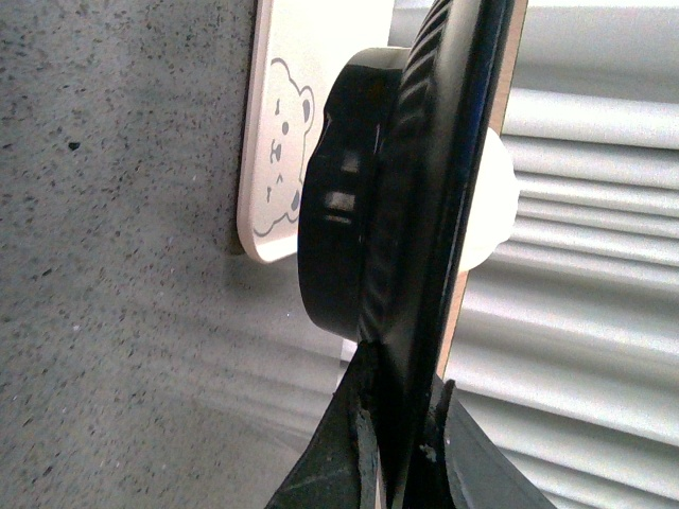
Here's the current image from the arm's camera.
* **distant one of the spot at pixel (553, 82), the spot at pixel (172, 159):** the spot at pixel (553, 82)
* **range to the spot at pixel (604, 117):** 44.4 centimeters
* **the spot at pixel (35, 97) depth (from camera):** 12.5 centimeters
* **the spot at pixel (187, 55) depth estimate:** 18.7 centimeters
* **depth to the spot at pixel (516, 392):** 53.6 centimeters
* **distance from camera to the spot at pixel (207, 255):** 23.2 centimeters
